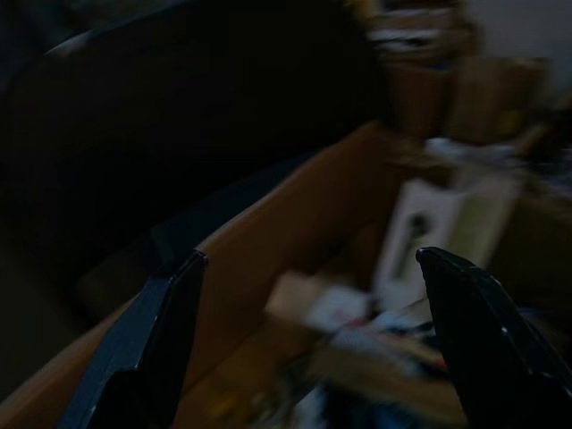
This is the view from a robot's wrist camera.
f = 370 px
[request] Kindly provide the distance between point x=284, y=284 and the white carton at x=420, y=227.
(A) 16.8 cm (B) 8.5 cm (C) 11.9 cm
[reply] (A) 16.8 cm
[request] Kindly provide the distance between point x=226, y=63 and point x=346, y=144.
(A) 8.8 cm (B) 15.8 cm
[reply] (B) 15.8 cm
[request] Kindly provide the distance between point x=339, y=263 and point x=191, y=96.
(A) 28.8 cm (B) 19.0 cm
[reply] (A) 28.8 cm
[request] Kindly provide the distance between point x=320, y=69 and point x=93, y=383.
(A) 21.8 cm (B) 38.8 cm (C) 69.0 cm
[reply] (B) 38.8 cm
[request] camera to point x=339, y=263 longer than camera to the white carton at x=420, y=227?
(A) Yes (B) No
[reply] (A) Yes
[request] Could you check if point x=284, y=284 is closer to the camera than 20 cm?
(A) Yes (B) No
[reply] (B) No
